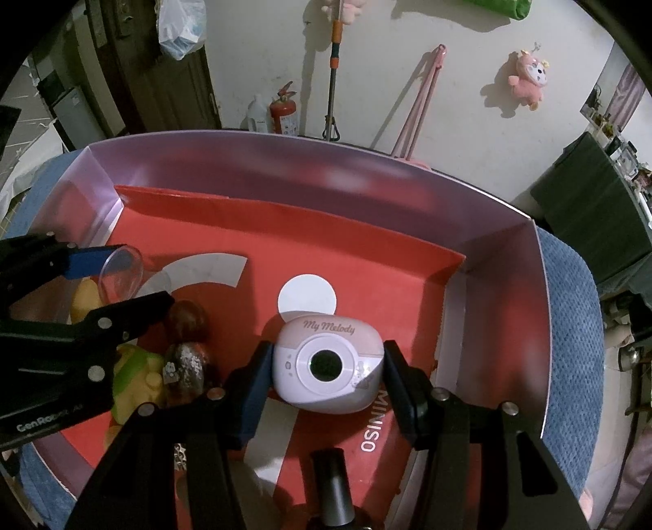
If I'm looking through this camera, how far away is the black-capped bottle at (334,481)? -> 8.7 centimeters
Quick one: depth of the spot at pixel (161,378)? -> 9.7 centimeters
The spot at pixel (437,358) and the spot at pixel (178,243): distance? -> 17.8 centimeters
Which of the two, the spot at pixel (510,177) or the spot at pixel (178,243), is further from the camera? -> the spot at pixel (510,177)
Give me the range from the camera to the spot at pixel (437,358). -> 12.4 centimeters
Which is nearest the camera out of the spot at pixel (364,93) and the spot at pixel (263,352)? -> the spot at pixel (263,352)
